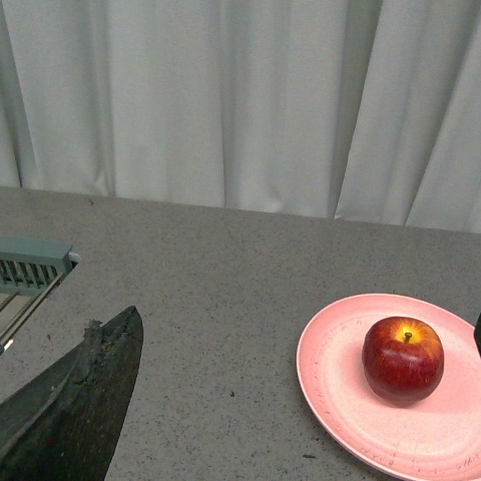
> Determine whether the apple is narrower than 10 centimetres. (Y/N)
Y
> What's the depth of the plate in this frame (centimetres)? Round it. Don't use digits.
thirty-seven centimetres
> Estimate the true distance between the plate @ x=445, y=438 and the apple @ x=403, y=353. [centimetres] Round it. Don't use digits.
nine centimetres
